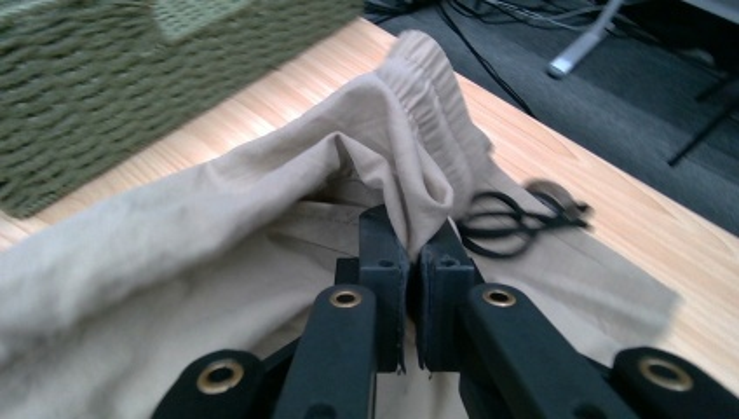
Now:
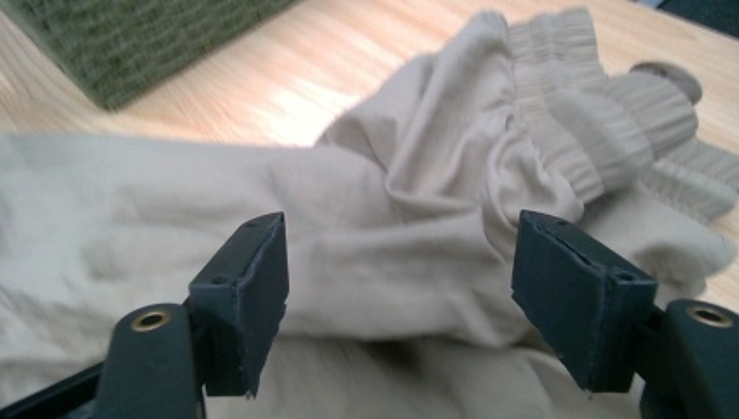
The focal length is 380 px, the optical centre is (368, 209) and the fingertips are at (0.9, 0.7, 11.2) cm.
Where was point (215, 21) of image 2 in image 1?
[140, 125]
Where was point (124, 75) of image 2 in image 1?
[38, 184]
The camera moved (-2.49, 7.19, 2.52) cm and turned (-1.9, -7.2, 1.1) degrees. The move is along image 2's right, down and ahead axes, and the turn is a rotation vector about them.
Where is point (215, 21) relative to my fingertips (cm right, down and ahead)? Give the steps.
In image 1: (140, 125)
Lens distortion: small
With the camera's turn undone = (140, 125) rotated by (1.9, 7.2, -1.1) degrees = (198, 121)
Shift in y = 121 − 21 = 100 px
Pixels from centre = 121 − 209 = -88 px
Depth = (focal length × move down − pixels from centre × move ahead) / shift = (380 × 7.19 − (-88) × 2.52) / 100 = (2732.2 − (-221.76)) / 100 = 2953.96 / 100 = 29.5 cm
Right of the camera ≈ -12.0 cm
Down from the camera ≈ -14.7 cm
From the fingertips = (right, down, depth) − fingertips = (-12.0, -14.7, 29.5) − (0.9, 0.7, 11.2) = (-12.9, -15.4, 18.3) cm
Would the fingertips close on that exact spot? no
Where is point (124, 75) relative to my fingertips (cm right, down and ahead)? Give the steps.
In image 1: (38, 184)
Lens distortion: small
With the camera's turn undone = (38, 184) rotated by (1.9, 7.2, -1.1) degrees = (113, 180)
Shift in y = 180 − 75 = 105 px
Pixels from centre = 180 − 209 = -29 px
Depth = (focal length × move down − pixels from centre × move ahead) / shift = (380 × 7.19 − (-29) × 2.52) / 105 = (2732.2 − (-73.08)) / 105 = 2805.28 / 105 = 26.7 cm
Right of the camera ≈ -17.3 cm
Down from the camera ≈ -9.5 cm
From the fingertips = (right, down, depth) − fingertips = (-17.3, -9.5, 26.7) − (0.9, 0.7, 11.2) = (-18.2, -10.2, 15.5) cm
Would the fingertips close on that exact spot? no
